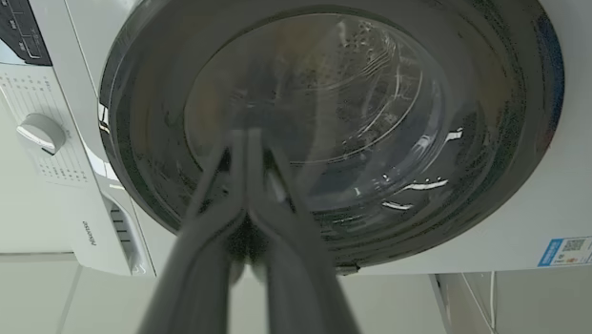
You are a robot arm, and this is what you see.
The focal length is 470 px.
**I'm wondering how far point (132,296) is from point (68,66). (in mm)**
1101 millimetres.

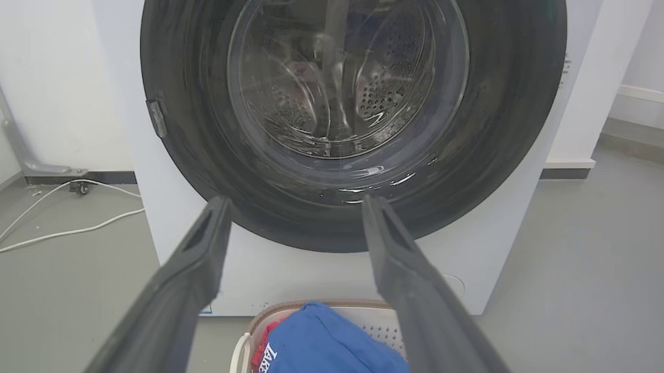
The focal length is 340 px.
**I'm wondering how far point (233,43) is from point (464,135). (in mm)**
323 millimetres.

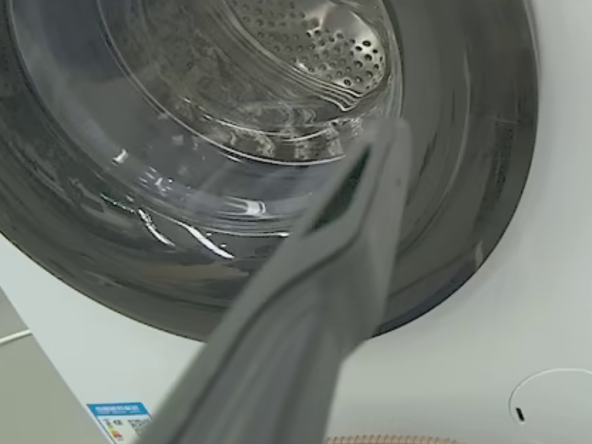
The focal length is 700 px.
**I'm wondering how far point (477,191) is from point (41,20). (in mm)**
368 millimetres.

